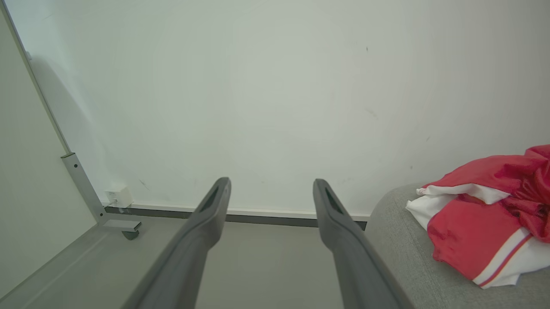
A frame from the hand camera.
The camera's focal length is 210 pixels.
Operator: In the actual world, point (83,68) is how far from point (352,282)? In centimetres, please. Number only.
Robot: 103.0
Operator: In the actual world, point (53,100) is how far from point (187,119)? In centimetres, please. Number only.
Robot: 60.6
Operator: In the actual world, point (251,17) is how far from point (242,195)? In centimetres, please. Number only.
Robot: 57.2
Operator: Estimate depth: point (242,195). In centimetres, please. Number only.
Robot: 82.0
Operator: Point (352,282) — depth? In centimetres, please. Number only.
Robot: 6.6
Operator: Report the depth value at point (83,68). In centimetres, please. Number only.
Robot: 71.1
